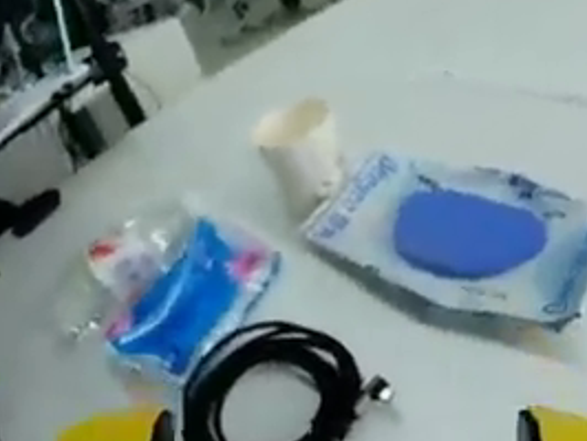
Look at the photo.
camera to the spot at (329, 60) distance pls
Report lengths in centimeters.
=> around 69.0 cm
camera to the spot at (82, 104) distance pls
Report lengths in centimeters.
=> around 199.4 cm
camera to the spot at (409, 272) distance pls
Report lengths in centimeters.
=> around 28.6 cm
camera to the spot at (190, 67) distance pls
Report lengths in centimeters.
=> around 222.2 cm
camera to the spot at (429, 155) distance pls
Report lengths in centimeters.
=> around 39.6 cm
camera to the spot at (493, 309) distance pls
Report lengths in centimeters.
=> around 23.0 cm
